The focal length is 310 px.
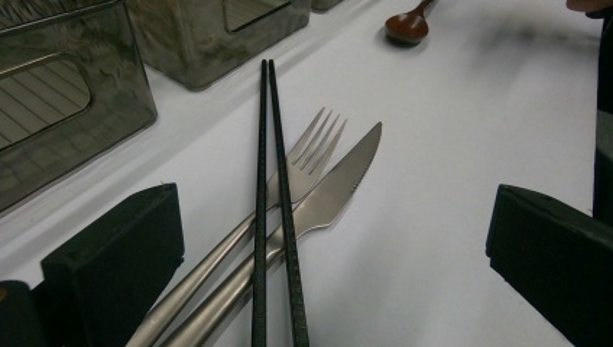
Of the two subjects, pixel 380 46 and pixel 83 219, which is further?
pixel 380 46

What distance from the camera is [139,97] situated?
18.5cm

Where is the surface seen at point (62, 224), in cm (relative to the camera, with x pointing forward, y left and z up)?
(15.5, 12.2, -2.5)

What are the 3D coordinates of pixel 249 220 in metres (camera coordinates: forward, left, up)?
(0.165, 0.030, -0.024)

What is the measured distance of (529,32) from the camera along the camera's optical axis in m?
0.349

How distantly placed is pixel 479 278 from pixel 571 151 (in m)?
0.148

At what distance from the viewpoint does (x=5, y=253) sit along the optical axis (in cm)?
14.4

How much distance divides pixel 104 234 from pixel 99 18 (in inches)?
5.12

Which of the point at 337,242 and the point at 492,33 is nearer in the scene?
the point at 337,242

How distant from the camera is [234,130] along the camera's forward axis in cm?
20.9

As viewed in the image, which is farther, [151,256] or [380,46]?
[380,46]

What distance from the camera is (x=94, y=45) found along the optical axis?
0.486 ft

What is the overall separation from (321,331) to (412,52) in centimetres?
26.2

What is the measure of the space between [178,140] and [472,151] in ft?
0.652

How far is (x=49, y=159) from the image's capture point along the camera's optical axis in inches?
6.22

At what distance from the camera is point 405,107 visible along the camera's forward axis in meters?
0.243

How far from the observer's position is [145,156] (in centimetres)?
18.7

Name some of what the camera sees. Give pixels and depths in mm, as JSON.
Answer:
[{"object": "fork", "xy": [304, 164], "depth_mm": 196}, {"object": "chopsticks", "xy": [260, 203], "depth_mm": 167}]
